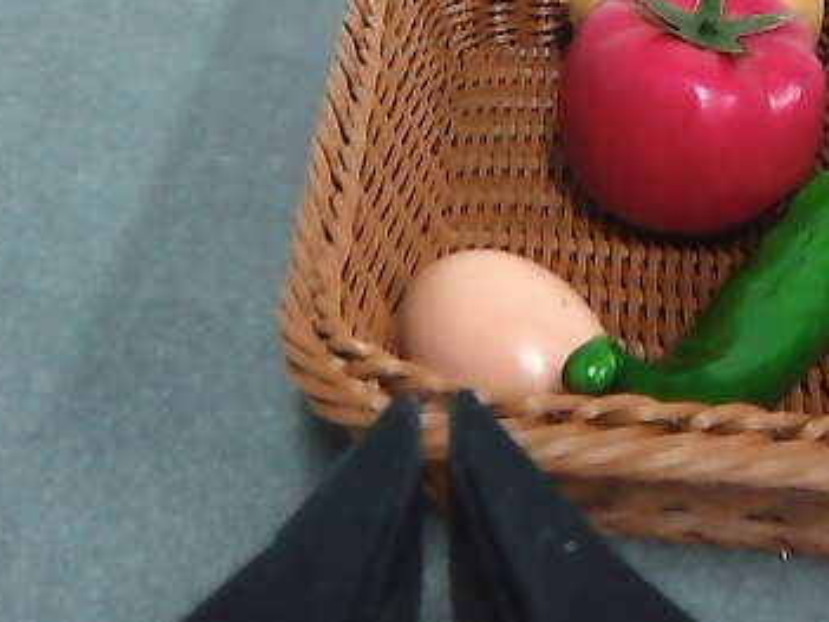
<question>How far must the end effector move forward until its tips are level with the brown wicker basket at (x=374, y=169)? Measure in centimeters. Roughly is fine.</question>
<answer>Roughly 16 cm.</answer>
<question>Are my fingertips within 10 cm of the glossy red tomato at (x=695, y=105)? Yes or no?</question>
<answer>No.</answer>
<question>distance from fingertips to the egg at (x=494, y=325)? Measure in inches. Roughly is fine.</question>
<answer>Roughly 5 in.</answer>
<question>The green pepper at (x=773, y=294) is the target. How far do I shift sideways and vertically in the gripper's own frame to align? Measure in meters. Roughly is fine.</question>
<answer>Right: 0.09 m and down: 0.06 m.</answer>
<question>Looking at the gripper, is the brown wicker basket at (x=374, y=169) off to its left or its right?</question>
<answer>Left.</answer>
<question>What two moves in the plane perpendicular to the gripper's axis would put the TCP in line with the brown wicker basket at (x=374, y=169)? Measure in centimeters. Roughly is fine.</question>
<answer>Left: 2 cm and down: 3 cm.</answer>
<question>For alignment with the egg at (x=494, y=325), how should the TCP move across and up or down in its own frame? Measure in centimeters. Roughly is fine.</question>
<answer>Right: 1 cm and down: 5 cm.</answer>
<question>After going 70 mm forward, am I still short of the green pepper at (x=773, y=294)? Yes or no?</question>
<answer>Yes.</answer>
